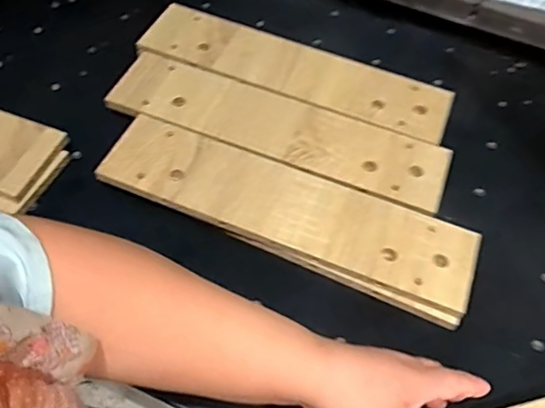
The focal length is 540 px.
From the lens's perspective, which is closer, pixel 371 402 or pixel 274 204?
pixel 371 402

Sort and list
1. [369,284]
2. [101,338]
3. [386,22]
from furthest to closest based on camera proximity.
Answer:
[386,22]
[369,284]
[101,338]

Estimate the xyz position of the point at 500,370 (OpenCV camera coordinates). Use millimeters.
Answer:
(202, 148, 484)

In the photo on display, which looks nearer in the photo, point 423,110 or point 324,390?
point 324,390

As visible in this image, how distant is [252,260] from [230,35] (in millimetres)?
312

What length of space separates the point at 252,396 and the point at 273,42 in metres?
0.475

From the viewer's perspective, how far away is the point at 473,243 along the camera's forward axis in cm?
53.0

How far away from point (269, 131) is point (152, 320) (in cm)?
31.2

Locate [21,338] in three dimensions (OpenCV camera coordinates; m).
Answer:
(-0.116, 0.062, 0.247)

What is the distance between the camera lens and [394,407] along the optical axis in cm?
33.7

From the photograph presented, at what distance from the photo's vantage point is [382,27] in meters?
0.763

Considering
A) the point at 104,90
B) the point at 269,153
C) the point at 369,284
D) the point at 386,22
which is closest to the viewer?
the point at 369,284

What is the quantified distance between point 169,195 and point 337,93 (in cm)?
23.6

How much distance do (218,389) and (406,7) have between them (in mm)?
600

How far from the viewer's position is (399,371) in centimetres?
35.7

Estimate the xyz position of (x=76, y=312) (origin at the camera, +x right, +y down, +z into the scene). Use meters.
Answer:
(-0.112, 0.062, 0.307)

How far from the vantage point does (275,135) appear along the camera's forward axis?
1.927ft

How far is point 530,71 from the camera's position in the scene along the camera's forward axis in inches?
28.86

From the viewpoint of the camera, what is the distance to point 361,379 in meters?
0.340

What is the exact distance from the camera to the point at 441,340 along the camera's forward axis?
50.2cm

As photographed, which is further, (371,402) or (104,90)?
(104,90)

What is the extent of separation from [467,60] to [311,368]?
1.798ft

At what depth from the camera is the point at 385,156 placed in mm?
585
